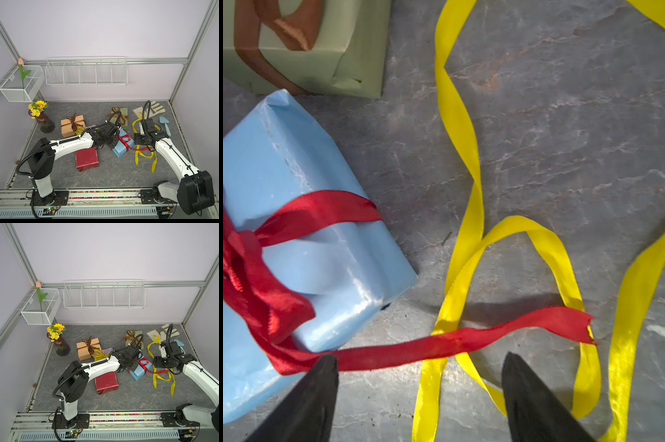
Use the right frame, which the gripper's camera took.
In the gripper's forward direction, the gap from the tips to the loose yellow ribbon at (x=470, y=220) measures 12 cm.
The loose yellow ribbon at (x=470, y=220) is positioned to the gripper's right.
